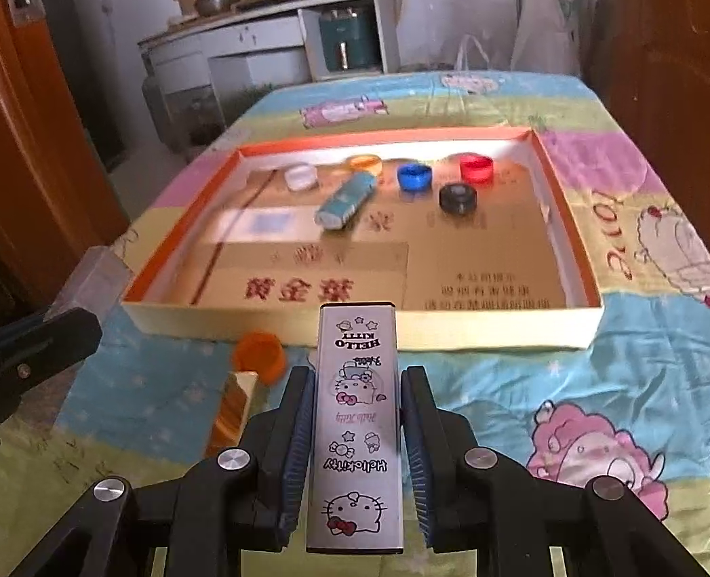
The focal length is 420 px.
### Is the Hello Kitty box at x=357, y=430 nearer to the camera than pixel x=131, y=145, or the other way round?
It looks like the Hello Kitty box at x=357, y=430 is nearer.

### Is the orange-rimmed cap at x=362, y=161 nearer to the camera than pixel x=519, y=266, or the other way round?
It looks like pixel x=519, y=266 is nearer.

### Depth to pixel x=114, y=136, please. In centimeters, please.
It's 244.1 cm away.

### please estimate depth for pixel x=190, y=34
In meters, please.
1.568 m from the camera.

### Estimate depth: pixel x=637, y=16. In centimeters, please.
It's roughly 62.5 cm from the lens.

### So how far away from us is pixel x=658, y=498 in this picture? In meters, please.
I'd estimate 0.141 m.

